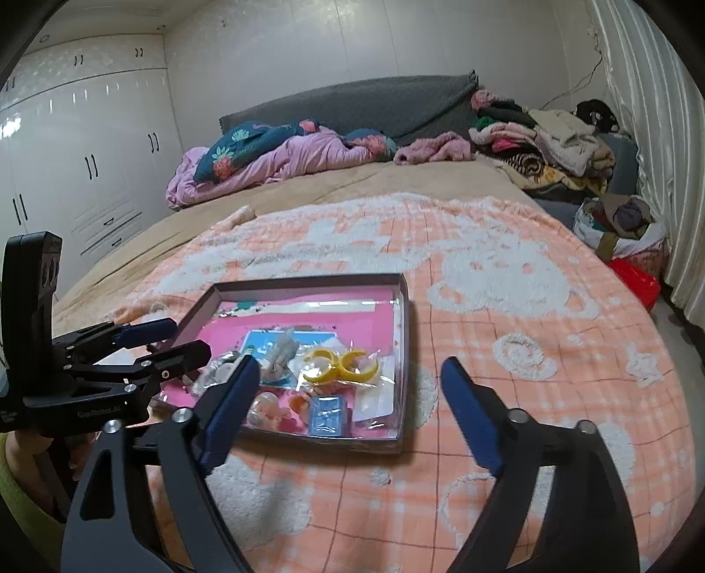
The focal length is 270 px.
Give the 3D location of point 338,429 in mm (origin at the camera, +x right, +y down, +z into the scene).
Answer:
(-9, 111, 195)

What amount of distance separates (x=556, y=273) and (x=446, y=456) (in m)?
0.338

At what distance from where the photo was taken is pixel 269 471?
192 mm

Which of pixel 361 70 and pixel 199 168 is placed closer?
pixel 199 168

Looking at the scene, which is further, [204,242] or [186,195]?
[186,195]

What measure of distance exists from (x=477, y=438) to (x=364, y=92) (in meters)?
2.166

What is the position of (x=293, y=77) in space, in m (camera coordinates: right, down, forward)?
(-0.476, -1.789, 1.724)

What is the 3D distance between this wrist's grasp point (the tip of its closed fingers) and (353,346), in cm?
17.3

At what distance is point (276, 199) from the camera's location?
103.1 cm

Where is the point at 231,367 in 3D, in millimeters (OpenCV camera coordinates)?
(-121, 80, 250)

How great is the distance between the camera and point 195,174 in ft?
4.410

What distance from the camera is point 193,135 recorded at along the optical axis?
215.0 cm

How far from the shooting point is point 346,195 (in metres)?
0.872

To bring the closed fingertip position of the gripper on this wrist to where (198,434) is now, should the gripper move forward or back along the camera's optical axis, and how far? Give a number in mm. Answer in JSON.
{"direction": "back", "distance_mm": 68}

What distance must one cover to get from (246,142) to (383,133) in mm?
963

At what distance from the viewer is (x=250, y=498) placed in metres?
0.169

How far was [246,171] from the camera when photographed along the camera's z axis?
1389mm

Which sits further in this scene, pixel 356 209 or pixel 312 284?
pixel 356 209

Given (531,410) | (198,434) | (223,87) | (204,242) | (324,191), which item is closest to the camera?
(198,434)

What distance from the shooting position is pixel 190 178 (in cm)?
138.3

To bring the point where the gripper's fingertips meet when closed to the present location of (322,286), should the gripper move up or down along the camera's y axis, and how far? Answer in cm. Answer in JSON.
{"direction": "up", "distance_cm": 4.1}

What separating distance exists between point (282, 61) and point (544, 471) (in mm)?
2679

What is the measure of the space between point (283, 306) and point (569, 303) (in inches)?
16.07

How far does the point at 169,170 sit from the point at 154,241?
189.5 cm

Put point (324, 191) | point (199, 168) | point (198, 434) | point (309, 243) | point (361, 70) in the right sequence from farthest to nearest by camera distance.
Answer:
point (361, 70) > point (199, 168) > point (324, 191) > point (309, 243) > point (198, 434)

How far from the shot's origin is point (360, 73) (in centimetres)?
163.1

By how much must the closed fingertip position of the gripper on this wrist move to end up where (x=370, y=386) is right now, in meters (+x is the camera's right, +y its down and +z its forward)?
(0.017, 0.048, 0.098)
